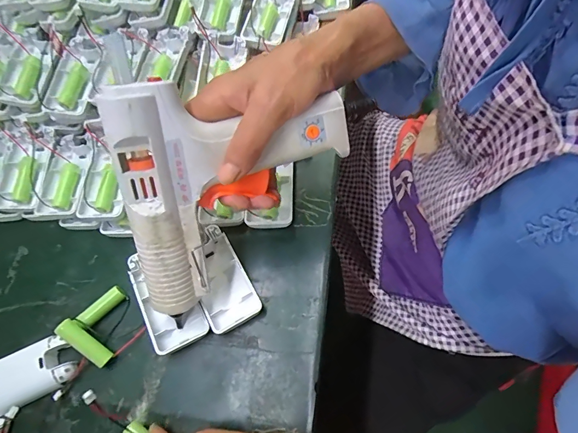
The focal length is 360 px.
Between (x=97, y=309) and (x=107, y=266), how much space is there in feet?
0.144

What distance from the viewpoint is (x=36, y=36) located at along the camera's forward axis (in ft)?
1.349

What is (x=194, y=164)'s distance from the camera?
0.249 metres

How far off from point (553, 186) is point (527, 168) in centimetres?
1.8

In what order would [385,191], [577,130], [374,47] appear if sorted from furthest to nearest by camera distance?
[385,191] > [374,47] > [577,130]

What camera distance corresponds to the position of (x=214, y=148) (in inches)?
9.80

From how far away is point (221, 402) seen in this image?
11.28 inches

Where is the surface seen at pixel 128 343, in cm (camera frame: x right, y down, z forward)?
(-13.7, 10.9, 31.0)

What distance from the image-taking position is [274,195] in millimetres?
282

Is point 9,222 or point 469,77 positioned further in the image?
point 9,222

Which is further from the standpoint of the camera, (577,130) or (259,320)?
(259,320)

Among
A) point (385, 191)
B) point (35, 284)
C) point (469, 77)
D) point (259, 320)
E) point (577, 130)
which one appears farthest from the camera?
point (385, 191)

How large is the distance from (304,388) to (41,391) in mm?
215

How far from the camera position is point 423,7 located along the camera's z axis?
0.294 meters

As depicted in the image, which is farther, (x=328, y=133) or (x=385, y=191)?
(x=385, y=191)

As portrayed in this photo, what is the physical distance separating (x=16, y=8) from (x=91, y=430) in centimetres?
44.0

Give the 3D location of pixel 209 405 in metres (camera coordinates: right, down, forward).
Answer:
(-0.063, 0.150, 0.287)

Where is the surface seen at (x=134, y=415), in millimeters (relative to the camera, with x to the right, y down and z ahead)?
(-123, 159, 290)

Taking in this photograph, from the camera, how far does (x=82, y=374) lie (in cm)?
30.8

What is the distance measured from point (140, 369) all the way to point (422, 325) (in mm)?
316

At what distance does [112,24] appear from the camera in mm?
397

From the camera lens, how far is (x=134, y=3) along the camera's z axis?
0.372 meters

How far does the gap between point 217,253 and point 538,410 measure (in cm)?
81.4
